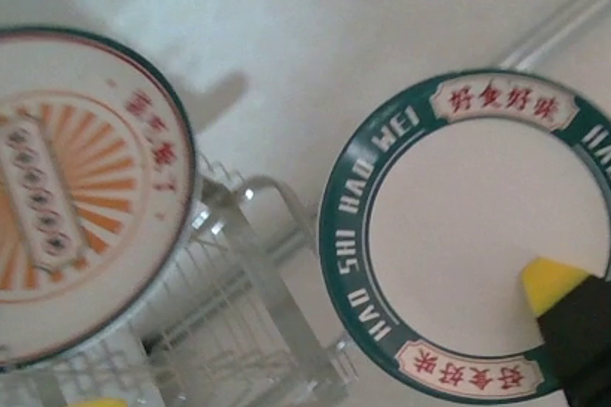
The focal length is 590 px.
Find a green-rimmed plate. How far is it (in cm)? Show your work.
Pixel: (479, 173)
Edges: (367, 354), (597, 109)
Apparent span = √((597 - 367)² + (354 - 109)²) = 336 px
Actual span ≈ 18.1 cm
Distance from the camera = focal length × actual span / apparent span = 590 × 18.1 / 336 = 31.8 cm
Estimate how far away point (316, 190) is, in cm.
85.6
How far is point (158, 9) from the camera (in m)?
0.492
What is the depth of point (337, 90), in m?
0.694
